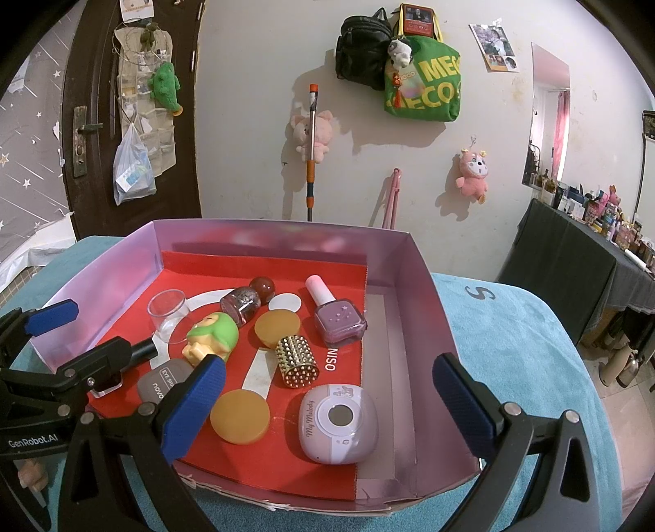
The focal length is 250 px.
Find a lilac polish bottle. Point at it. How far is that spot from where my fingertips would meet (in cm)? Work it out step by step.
Where the fingertips would meet: pixel (330, 353), depth ~ 12.9 cm
Lilac polish bottle: pixel (339, 322), depth ~ 19.8 cm
Ahead = object depth - fingertip depth = 19.8 - 12.9 = 6.9 cm
Right of the fingertips ~ 0.8 cm
Down from the fingertips ~ -0.6 cm
Distance = sqrt(ahead**2 + right**2 + down**2) = sqrt(6.9**2 + 0.8**2 + (-0.6)**2) = 7.0 cm
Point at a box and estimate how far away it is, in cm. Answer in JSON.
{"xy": [421, 457], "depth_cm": 11.8}
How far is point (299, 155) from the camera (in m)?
1.089
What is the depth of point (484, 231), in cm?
113.5
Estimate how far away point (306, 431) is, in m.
0.120
